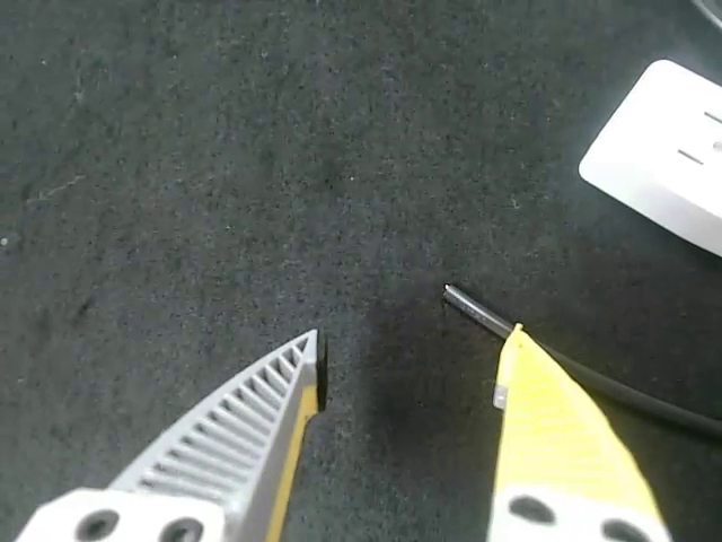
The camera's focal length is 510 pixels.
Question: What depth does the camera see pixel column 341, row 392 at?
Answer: 13.6 centimetres

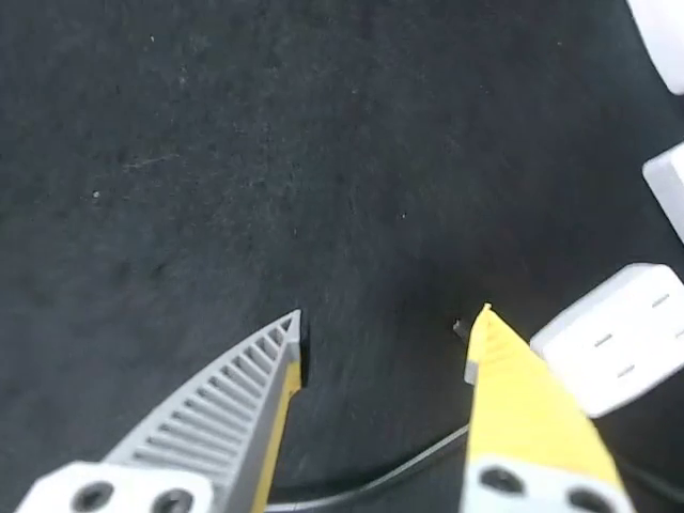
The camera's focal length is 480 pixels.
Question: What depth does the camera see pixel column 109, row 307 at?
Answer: 17.1 centimetres

